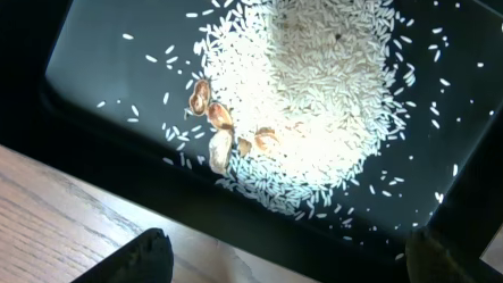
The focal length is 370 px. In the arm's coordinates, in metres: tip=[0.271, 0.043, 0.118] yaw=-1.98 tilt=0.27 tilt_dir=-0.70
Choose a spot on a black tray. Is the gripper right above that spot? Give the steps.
Black tray: pixel (32, 99)
Spot straight below the gripper: (268, 133)
Error right in the image ≈ -0.130 m
Error up in the image ≈ 0.021 m
Image right, in the arm's axes = (cos(yaw), sin(yaw)) = (cos(-1.98), sin(-1.98)) = (-0.398, -0.917)
Image up, in the arm's axes = (-sin(yaw), cos(yaw)) = (0.917, -0.398)
Move = error right × image right + error up × image up = -0.130 × (-0.398, -0.917) + 0.021 × (0.917, -0.398) = (0.071, 0.111) m
New position = tip + move = (0.271, 0.043) + (0.071, 0.111) = (0.342, 0.154) m
Distance to move = √(0.071² + 0.111²) = 0.132 m
Lined up (within 0.02 m)? 0.132 ≥ 0.02, so no
